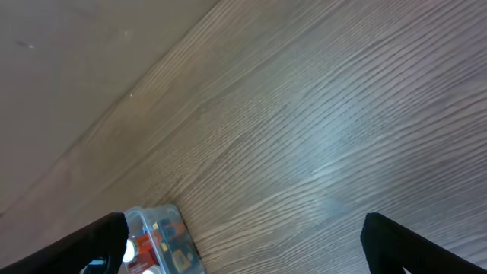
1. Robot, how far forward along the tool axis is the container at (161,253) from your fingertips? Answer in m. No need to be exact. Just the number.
0.22
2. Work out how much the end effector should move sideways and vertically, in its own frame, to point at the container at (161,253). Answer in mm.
left by 137; down by 284
